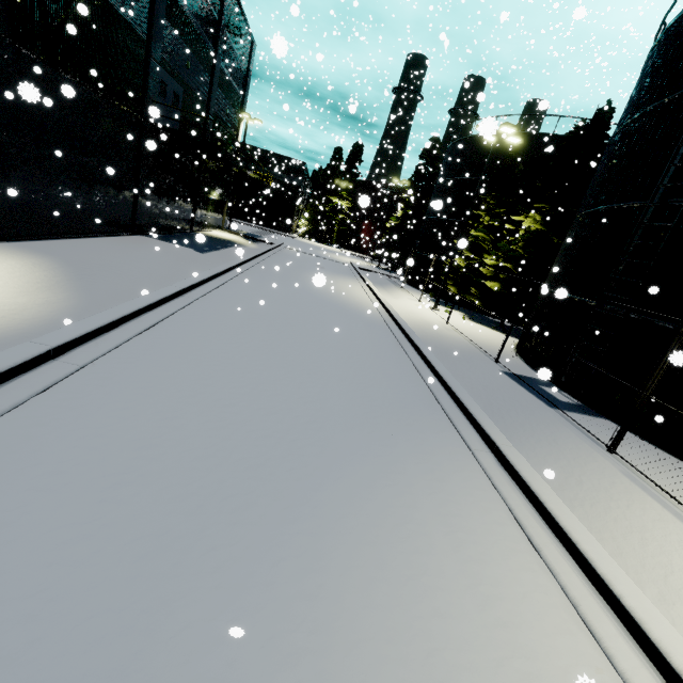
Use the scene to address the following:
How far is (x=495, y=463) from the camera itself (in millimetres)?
5809

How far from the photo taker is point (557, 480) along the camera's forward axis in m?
6.27

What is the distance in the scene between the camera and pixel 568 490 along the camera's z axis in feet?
19.9

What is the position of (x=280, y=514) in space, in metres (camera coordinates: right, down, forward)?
(-0.66, 1.87, 3.68)

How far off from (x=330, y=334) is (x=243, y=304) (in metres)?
3.00

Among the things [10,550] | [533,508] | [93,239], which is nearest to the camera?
[10,550]

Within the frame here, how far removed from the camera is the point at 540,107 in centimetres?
645

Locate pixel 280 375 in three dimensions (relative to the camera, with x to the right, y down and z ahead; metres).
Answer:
(-1.24, 0.68, 6.88)

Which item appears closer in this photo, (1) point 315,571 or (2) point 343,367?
(1) point 315,571

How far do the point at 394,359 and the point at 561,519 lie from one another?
590 centimetres

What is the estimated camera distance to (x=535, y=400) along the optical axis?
31.2 ft

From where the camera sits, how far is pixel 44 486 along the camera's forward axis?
3.25 metres

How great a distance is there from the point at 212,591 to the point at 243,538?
0.55 meters

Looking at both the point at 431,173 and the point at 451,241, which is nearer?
the point at 451,241

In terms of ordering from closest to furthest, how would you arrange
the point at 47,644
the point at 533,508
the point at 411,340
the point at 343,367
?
the point at 47,644 < the point at 533,508 < the point at 343,367 < the point at 411,340

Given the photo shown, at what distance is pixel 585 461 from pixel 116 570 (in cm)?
799

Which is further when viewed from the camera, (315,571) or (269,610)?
(315,571)

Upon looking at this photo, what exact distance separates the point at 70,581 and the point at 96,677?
74 centimetres

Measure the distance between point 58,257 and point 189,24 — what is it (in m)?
15.8

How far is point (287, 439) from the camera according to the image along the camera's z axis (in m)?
4.99

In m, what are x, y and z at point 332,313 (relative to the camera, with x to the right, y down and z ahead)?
(-0.35, -1.09, 13.21)

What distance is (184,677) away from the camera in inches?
89.3

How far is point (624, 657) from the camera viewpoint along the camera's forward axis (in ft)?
10.3
